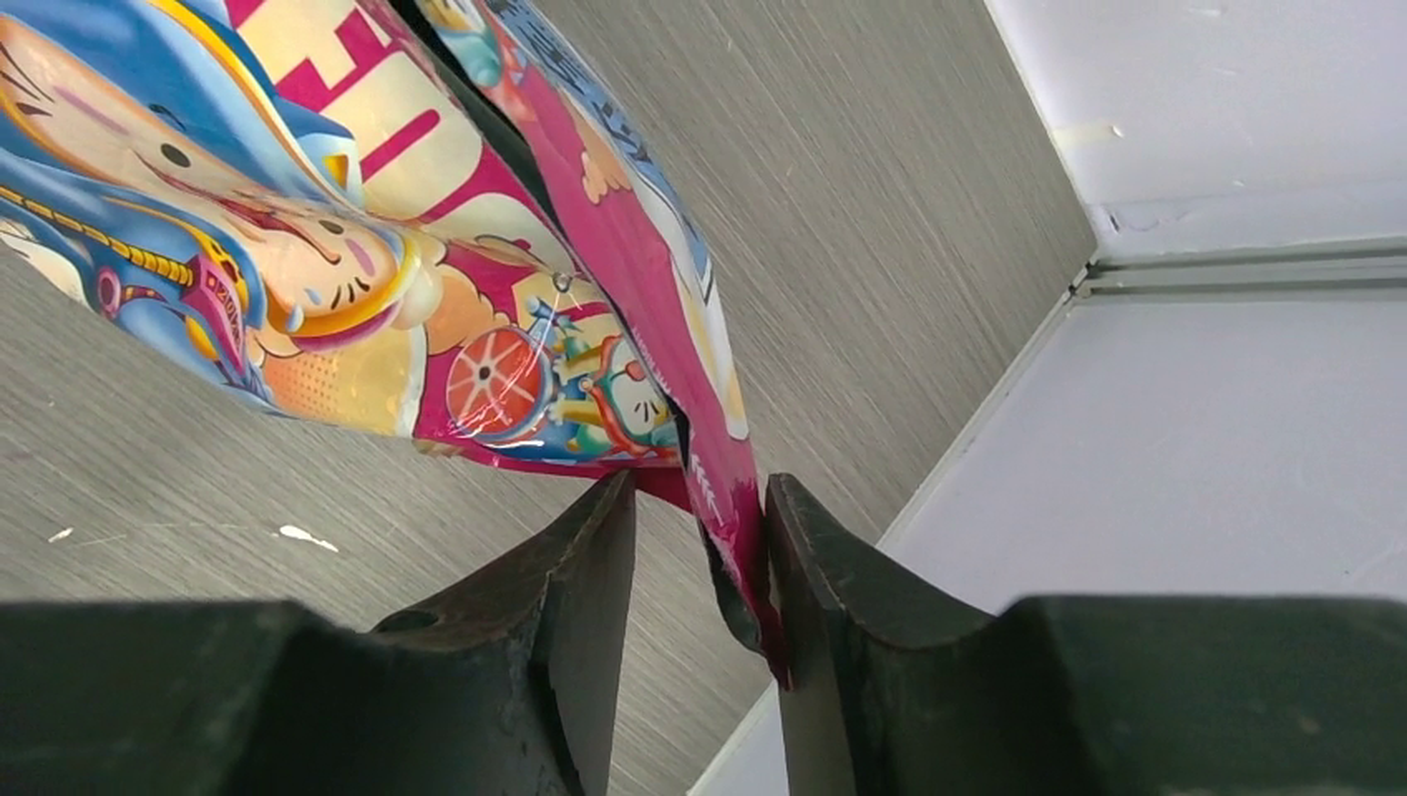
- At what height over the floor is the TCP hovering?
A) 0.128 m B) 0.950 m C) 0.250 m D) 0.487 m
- C
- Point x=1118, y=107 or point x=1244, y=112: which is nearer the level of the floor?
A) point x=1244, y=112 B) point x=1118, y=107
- B
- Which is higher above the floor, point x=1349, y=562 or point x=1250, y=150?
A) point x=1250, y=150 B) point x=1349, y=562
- B
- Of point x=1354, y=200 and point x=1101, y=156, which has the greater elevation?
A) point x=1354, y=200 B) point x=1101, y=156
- A
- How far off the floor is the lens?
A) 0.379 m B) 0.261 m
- A
